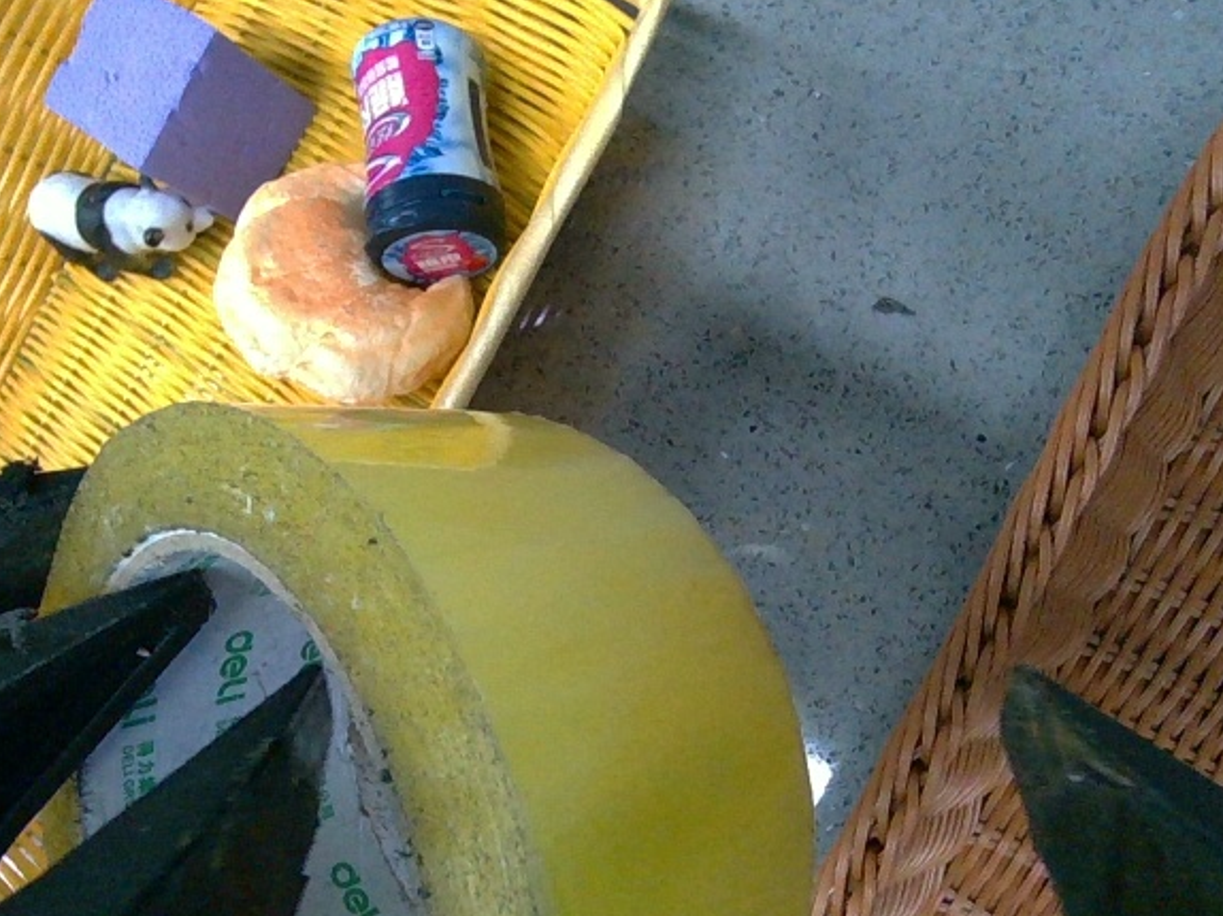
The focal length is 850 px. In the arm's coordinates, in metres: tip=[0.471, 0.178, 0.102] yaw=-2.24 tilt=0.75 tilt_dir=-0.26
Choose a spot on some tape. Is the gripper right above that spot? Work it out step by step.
Tape: pixel (567, 812)
Going straight down, the gripper lands at: (647, 688)
Error right in the image ~ -0.001 m
Error up in the image ~ -0.010 m
Image right, in the arm's axes = (cos(yaw), sin(yaw)) = (cos(-2.24), sin(-2.24)) = (-0.620, -0.784)
Image up, in the arm's axes = (-sin(yaw), cos(yaw)) = (0.784, -0.620)
Move = error right * image right + error up * image up = -0.001 * (-0.620, -0.784) + (-0.010) * (0.784, -0.620) = (-0.007, 0.007) m
Target = tip + move = (0.471, 0.178) + (-0.007, 0.007) = (0.464, 0.185) m
Distance to move = sqrt((-0.007)**2 + 0.007**2) = 0.010 m
Lined up (within 0.02 m)? 0.010 < 0.02, so yes
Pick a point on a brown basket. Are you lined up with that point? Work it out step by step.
Brown basket: pixel (1121, 574)
Going straight down, the gripper lands at: (647, 688)
Error right in the image ~ 0.090 m
Error up in the image ~ 0.024 m
Image right, in the arm's axes = (cos(yaw), sin(yaw)) = (cos(-2.24), sin(-2.24)) = (-0.620, -0.784)
Image up, in the arm's axes = (-sin(yaw), cos(yaw)) = (0.784, -0.620)
Move = error right * image right + error up * image up = 0.090 * (-0.620, -0.784) + 0.024 * (0.784, -0.620) = (-0.037, -0.085) m
Target = tip + move = (0.471, 0.178) + (-0.037, -0.085) = (0.434, 0.093) m
Distance to move = sqrt((-0.037)**2 + (-0.085)**2) = 0.093 m
Lined up (within 0.02 m)? 0.093 >= 0.02, so no
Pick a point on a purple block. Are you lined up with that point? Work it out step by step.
Purple block: pixel (156, 84)
Going straight down, the gripper lands at: (647, 688)
Error right in the image ~ -0.213 m
Error up in the image ~ 0.196 m
Image right, in the arm's axes = (cos(yaw), sin(yaw)) = (cos(-2.24), sin(-2.24)) = (-0.620, -0.784)
Image up, in the arm's axes = (-sin(yaw), cos(yaw)) = (0.784, -0.620)
Move = error right * image right + error up * image up = -0.213 * (-0.620, -0.784) + 0.196 * (0.784, -0.620) = (0.286, 0.045) m
Target = tip + move = (0.471, 0.178) + (0.286, 0.045) = (0.757, 0.223) m
Distance to move = sqrt(0.286**2 + 0.045**2) = 0.290 m
Lined up (within 0.02 m)? 0.290 >= 0.02, so no
